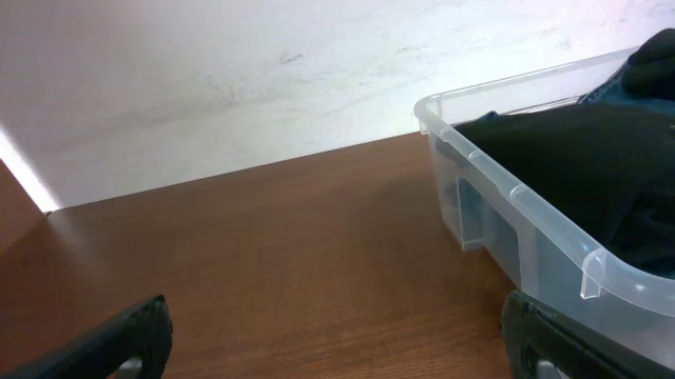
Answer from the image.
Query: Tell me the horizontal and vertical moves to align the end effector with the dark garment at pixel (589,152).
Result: 149 millimetres to the right, 4 millimetres up
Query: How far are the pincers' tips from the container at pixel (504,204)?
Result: 147 millimetres
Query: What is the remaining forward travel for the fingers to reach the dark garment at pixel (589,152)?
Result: 120 millimetres
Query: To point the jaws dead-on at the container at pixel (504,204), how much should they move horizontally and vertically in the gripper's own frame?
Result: 99 millimetres to the right, 24 millimetres down
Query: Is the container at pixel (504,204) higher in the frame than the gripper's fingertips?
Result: yes
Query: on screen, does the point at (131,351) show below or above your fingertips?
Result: below
